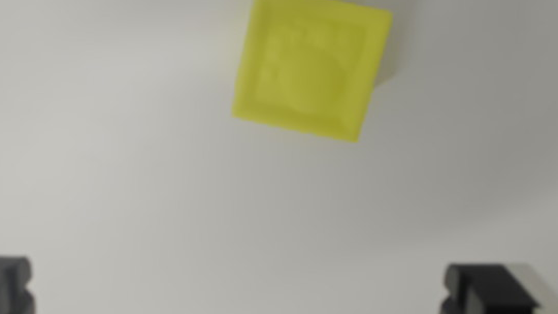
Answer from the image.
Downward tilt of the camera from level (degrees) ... 71
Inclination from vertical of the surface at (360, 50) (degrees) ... 85
